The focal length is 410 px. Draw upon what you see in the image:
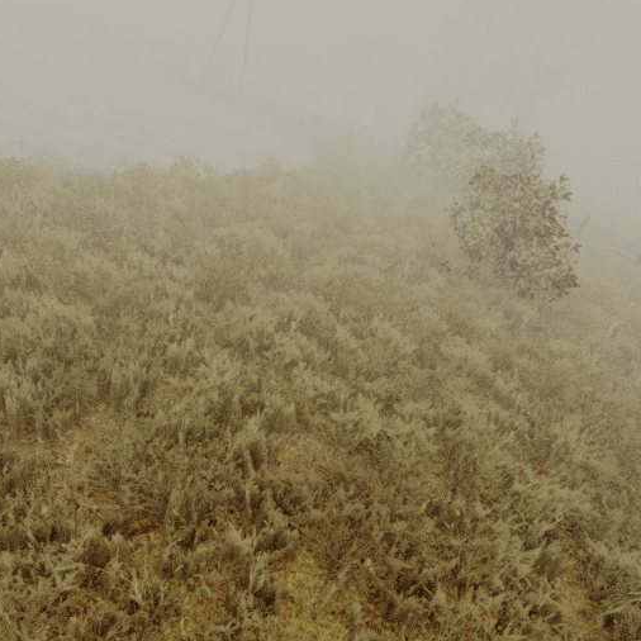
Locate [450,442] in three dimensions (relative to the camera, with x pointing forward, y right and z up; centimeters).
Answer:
(401, 124, -118)

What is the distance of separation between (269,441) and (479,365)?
3.02 m

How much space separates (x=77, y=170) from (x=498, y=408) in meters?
9.90

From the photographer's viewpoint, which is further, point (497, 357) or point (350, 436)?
point (497, 357)

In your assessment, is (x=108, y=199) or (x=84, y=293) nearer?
(x=84, y=293)

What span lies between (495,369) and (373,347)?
2.52m

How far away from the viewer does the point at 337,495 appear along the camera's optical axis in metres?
2.84

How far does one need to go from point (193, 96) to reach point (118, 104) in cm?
1417

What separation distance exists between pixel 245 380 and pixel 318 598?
186cm

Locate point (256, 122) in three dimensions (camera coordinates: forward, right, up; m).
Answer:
(28.34, -4.62, 14.03)

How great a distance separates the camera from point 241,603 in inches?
88.1

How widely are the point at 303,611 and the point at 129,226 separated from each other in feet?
18.4

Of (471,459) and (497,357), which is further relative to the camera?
(497,357)

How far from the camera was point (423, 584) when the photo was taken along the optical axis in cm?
289

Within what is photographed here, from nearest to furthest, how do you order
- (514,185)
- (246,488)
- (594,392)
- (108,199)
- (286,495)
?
(246,488) → (286,495) → (594,392) → (108,199) → (514,185)

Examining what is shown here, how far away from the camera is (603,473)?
14.1ft

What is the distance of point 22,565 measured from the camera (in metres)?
2.23

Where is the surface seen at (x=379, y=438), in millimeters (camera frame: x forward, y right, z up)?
(4008, 559, -1154)

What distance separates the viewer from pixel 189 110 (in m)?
24.8

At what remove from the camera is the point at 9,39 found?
33772mm

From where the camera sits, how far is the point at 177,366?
4194 mm

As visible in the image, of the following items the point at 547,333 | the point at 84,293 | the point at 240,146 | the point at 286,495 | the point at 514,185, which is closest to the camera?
the point at 286,495
